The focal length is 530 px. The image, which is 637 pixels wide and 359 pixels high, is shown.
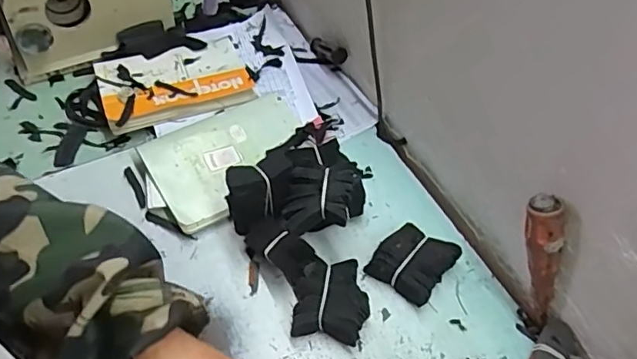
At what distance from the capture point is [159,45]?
2.562 feet

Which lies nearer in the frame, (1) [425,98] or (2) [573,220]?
(2) [573,220]

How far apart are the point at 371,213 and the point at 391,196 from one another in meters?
0.039

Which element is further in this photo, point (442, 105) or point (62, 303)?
point (442, 105)

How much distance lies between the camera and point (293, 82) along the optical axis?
2.538 ft

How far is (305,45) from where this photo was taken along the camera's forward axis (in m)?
0.839

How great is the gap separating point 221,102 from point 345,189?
0.243 meters

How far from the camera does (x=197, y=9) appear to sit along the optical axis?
89.0cm

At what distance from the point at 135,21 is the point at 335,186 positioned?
433 mm

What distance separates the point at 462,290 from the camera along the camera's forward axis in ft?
1.977

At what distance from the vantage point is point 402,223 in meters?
0.626

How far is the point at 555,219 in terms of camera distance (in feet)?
1.609

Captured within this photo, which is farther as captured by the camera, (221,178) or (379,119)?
(379,119)

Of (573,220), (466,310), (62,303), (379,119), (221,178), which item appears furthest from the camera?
(379,119)

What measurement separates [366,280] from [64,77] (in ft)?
1.755

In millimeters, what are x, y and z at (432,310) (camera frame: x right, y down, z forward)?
(124, 142, 584)

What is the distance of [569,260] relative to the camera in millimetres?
526

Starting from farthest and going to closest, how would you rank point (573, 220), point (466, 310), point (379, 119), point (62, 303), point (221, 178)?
point (379, 119) → point (221, 178) → point (466, 310) → point (573, 220) → point (62, 303)

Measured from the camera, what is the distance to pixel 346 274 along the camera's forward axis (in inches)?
22.28

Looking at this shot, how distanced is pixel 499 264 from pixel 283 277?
0.255 m

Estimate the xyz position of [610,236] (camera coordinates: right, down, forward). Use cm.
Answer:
(25.0, 4.9, 46.9)

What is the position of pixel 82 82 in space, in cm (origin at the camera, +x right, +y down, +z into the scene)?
(-34.6, -14.3, 76.8)

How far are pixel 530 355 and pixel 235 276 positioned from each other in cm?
32.2
